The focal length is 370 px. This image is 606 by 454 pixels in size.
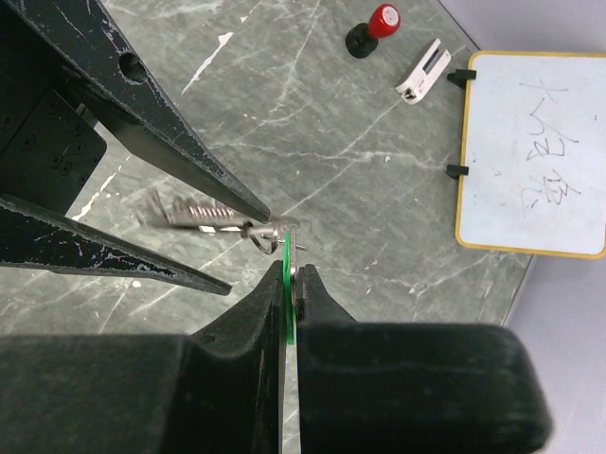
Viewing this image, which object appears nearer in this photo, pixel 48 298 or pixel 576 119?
pixel 48 298

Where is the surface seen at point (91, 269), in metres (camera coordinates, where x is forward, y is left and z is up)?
(0.118, 0.070, -0.014)

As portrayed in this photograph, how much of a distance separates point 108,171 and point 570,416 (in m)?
0.677

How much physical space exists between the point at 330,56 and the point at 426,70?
0.142m

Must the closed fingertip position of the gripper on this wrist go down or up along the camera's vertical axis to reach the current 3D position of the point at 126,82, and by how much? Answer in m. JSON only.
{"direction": "up", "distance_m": 0.060}

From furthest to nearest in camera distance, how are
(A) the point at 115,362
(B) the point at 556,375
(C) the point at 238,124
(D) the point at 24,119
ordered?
(B) the point at 556,375 → (C) the point at 238,124 → (D) the point at 24,119 → (A) the point at 115,362

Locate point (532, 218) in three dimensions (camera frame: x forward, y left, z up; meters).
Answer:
(0.538, -0.324, 0.008)

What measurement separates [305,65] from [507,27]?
13.71 inches

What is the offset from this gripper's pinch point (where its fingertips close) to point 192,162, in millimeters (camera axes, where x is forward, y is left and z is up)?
(-14, 40, 39)

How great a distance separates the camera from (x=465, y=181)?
1.817 ft

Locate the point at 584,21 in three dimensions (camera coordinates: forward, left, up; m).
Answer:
(0.510, -0.380, 0.281)

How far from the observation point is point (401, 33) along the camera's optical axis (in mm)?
544

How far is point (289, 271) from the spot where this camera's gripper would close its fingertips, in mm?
21

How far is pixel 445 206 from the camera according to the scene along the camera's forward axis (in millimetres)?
573

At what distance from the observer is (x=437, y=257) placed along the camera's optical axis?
22.25 inches

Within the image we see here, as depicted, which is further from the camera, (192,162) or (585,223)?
(585,223)

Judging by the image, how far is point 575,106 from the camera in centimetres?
53.6

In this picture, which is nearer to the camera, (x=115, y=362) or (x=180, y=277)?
(x=115, y=362)

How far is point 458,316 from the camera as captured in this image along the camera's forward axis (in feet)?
1.907

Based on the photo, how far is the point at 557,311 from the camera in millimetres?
623

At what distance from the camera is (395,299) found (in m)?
0.531

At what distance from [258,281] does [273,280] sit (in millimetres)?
333

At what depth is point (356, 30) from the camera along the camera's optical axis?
487 mm

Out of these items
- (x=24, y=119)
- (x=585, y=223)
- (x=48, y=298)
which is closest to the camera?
(x=24, y=119)

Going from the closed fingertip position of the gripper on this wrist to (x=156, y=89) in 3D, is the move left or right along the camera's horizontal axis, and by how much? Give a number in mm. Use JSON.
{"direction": "left", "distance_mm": 47}

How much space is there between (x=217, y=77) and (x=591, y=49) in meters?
0.537

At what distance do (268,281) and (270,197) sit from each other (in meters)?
0.340
